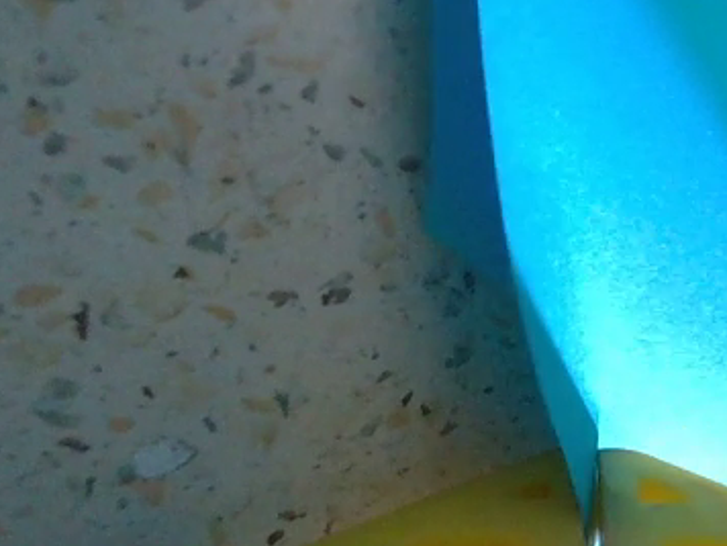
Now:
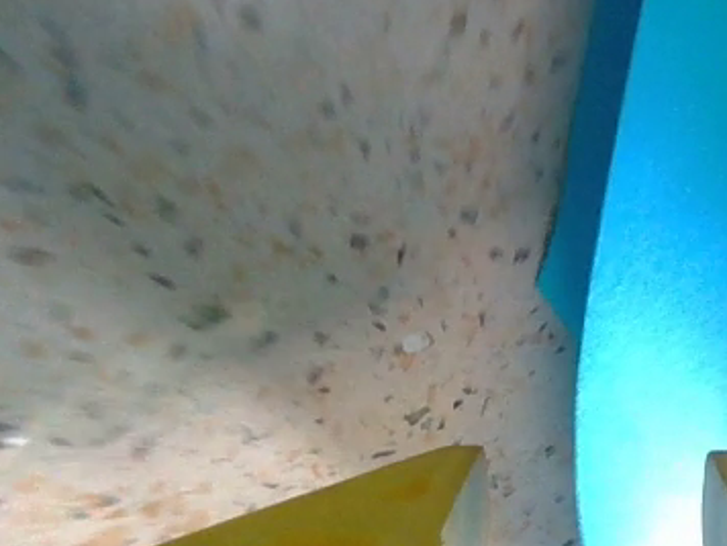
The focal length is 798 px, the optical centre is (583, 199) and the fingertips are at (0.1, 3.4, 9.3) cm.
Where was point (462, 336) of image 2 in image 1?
[252, 435]
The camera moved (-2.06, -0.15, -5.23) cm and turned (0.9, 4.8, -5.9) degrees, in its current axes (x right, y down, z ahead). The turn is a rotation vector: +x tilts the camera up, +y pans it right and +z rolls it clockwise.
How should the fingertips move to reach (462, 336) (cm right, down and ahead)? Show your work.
Same point in image 1: (252, 435)
Lens distortion: small
Corrected for the turn = (252, 435) rotated by (-0.9, -4.8, 5.9) degrees = (144, 418)
Shift in x = 144 - 462 = -318 px
Pixels from centre = 144 - 583 = -439 px
Depth = (focal length × move right - pixels from centre × move ahead) / shift = (798 × (-2.06) - (-439) × (-5.23)) / (-318) = (-1643.88 - 2295.97) / (-318) = -3939.85 / (-318) = 12.4 cm
Right of the camera = (x - centre x) × depth / focal length = (462 - 583) × 12.4 / 798 = -1.9 cm
Down from the camera = (y - centre y) × depth / focal length = (336 - 199) × 12.4 / 798 = 2.1 cm
Offset = (right, down, depth) - fingertips = (-1.9, 2.1, 12.4) - (0.1, 3.4, 9.3) = (-2.0, -1.3, 3.1) cm
Between the fingers? no
